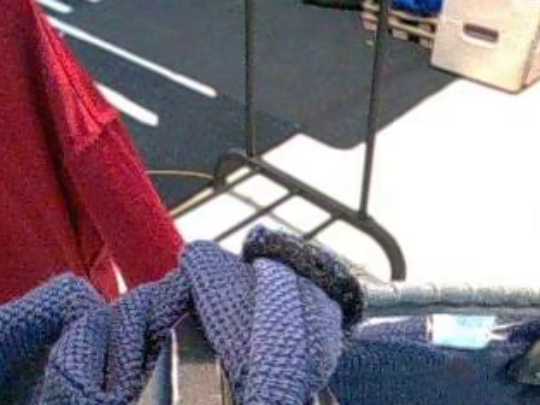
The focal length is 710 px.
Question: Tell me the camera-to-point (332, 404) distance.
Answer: About 0.082 m

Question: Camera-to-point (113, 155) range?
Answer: About 0.582 m

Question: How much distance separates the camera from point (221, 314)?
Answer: About 0.090 m

